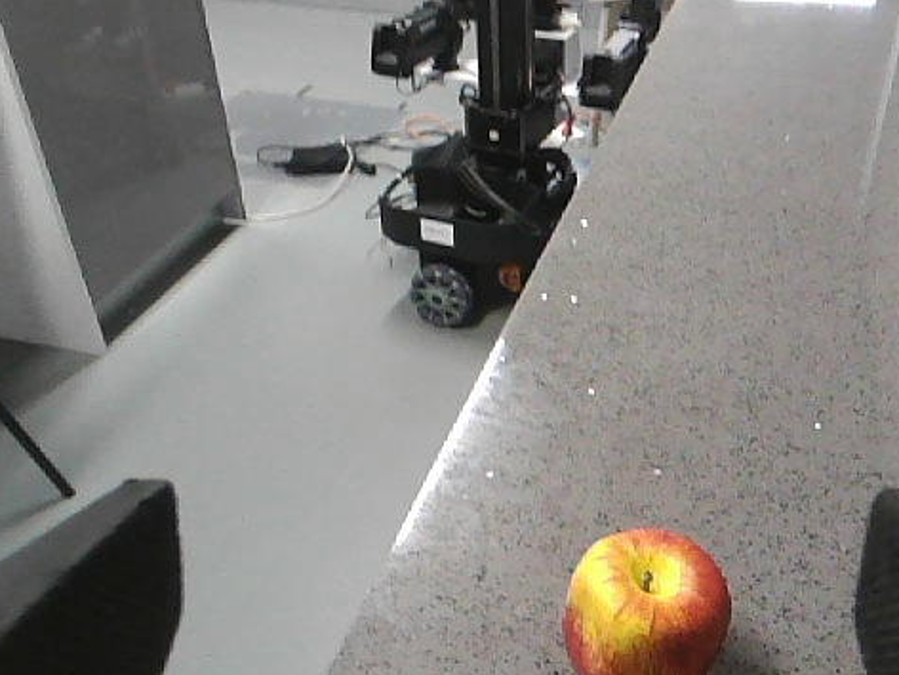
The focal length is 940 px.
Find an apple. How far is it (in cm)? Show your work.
Pixel: (648, 605)
Opposite edges: (564, 618), (730, 618)
Size in pixels = 730 - 564 = 166 px
Physical size ~ 7.2 cm
Depth = focal length * physical size / size in pixels = 940 * 7.2 / 166 = 40.8 cm
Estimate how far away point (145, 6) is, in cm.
206.9
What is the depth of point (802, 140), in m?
0.945
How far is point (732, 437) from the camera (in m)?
0.574
